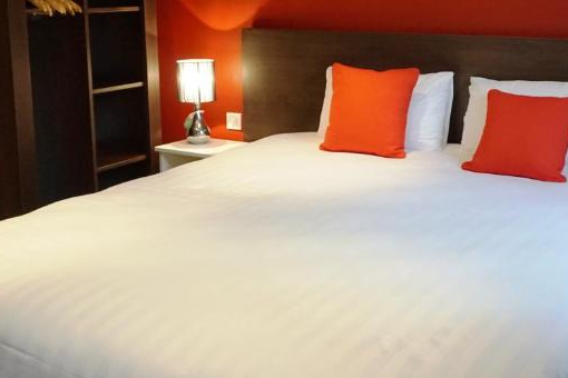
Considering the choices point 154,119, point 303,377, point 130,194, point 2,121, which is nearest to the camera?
point 303,377

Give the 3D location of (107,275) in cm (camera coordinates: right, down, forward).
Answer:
(-43, 21, 200)

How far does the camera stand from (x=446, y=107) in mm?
3402

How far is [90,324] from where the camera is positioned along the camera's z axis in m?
1.78

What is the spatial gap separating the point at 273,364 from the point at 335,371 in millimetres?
127

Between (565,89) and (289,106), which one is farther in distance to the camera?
(289,106)

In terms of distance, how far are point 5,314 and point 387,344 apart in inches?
35.0

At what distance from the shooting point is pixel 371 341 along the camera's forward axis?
1599 millimetres

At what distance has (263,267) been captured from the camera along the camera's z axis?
2.01 m

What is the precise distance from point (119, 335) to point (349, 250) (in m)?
0.66

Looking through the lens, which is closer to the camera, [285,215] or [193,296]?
[193,296]

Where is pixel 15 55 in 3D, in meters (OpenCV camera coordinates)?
(-1.14, -0.58, 3.36)

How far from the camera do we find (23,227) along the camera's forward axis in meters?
2.41

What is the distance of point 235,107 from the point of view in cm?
432

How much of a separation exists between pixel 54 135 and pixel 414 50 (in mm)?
1870

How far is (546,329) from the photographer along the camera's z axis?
5.35ft

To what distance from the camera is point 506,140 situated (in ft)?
9.46

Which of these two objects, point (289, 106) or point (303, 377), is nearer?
point (303, 377)

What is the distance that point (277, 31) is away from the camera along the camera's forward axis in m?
3.92

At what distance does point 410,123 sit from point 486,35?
0.55m

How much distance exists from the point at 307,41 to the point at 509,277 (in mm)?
2211

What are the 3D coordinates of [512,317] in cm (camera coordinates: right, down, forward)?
(50, 28, 167)

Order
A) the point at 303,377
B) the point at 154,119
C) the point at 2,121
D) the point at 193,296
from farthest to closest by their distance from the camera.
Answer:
1. the point at 154,119
2. the point at 2,121
3. the point at 193,296
4. the point at 303,377
